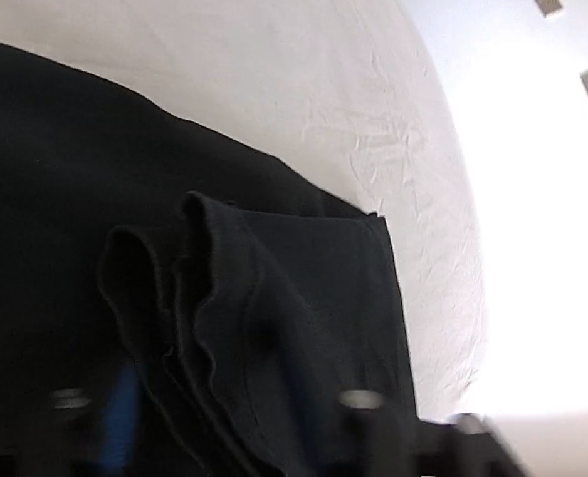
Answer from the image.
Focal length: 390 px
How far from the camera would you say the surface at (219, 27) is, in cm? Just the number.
20.5
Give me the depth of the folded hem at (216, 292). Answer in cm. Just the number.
13.0
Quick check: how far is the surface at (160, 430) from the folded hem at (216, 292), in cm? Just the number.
5.6
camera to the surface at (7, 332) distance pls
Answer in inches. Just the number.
4.2
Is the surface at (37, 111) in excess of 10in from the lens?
No.
